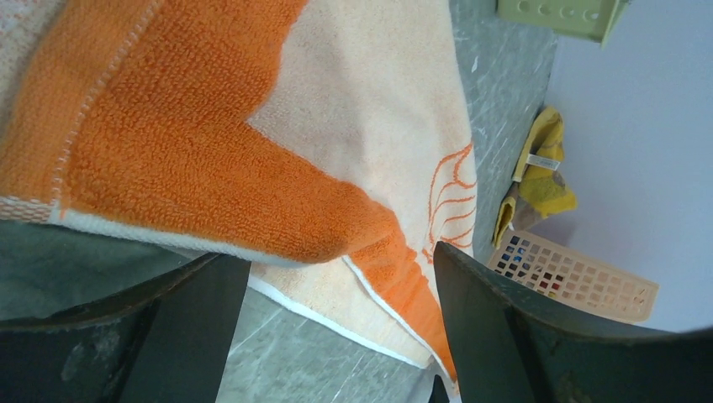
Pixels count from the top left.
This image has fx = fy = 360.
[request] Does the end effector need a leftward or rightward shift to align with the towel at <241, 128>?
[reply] left
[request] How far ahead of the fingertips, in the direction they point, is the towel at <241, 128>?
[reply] 0.8 inches
